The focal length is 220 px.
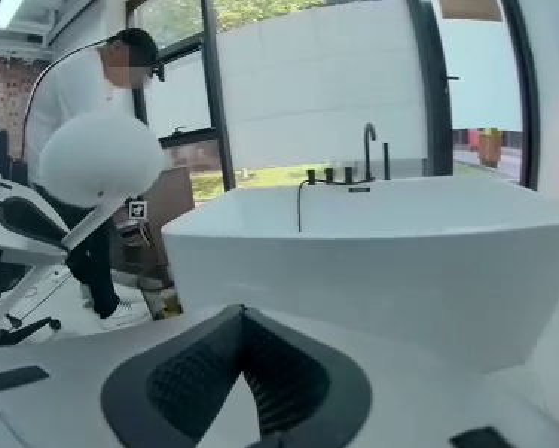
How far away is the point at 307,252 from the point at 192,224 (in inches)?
19.10

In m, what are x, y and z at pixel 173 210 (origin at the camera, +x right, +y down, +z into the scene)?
(-0.644, -0.072, 1.262)

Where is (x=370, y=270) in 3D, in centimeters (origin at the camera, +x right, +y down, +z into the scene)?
(25.0, 12.8, 60.4)

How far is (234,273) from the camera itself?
71.0 cm

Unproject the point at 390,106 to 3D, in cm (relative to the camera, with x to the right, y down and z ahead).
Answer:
(83.7, -82.9, 144.8)

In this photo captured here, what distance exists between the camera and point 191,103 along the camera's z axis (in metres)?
1.698

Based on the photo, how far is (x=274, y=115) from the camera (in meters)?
1.642

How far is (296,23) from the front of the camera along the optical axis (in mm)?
1320

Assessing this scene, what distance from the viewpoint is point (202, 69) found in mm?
1553

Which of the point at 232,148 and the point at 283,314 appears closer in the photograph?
the point at 283,314

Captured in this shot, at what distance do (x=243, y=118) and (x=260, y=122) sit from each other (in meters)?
0.161

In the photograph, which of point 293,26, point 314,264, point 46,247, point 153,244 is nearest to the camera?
point 46,247

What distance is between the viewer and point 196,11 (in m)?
1.367

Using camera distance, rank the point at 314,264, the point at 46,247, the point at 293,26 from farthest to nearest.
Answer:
the point at 293,26, the point at 314,264, the point at 46,247

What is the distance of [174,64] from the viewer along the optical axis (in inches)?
62.32

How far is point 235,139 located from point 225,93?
409 mm

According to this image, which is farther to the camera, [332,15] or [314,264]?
[332,15]

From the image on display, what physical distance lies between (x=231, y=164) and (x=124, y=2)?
7.271 ft

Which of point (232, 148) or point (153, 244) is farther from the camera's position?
point (232, 148)

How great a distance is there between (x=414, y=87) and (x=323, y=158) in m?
0.873

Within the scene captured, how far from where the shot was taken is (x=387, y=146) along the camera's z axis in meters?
1.111

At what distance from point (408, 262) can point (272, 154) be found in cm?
142.4

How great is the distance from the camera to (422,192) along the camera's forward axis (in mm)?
1069
